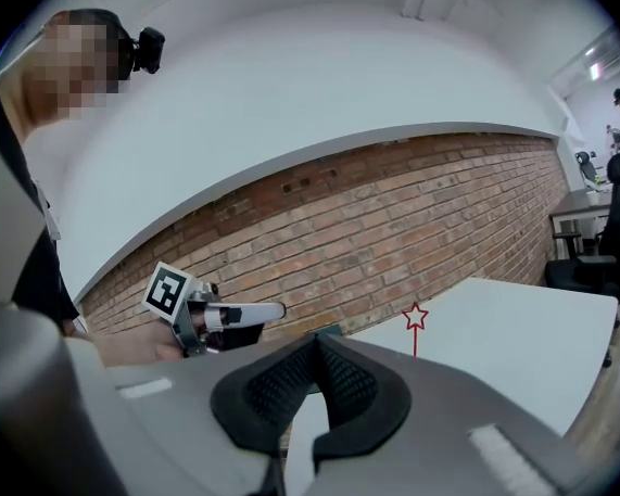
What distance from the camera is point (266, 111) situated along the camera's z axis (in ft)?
1.626

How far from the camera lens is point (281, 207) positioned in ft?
2.031

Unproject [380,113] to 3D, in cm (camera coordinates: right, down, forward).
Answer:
(25.1, -49.5, 47.5)

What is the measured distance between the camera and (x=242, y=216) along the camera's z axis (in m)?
0.627

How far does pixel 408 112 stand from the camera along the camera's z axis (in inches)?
18.46

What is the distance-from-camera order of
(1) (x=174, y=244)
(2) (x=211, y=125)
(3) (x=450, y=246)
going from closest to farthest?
(2) (x=211, y=125) → (3) (x=450, y=246) → (1) (x=174, y=244)

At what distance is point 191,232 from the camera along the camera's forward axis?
0.639 m

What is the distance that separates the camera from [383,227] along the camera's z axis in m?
0.592

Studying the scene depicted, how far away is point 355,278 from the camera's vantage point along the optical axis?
1.933ft

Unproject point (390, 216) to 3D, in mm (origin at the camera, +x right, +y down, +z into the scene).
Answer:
(312, -125, 593)

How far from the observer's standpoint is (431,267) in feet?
1.873

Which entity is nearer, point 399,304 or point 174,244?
point 399,304

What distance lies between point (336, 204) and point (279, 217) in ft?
0.722

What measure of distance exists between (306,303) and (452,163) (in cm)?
93.1

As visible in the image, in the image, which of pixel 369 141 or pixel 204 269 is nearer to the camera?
pixel 369 141

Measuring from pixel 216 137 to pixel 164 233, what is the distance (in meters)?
0.512

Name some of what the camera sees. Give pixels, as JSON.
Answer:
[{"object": "star", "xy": [415, 317]}]

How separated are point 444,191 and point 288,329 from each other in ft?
2.921
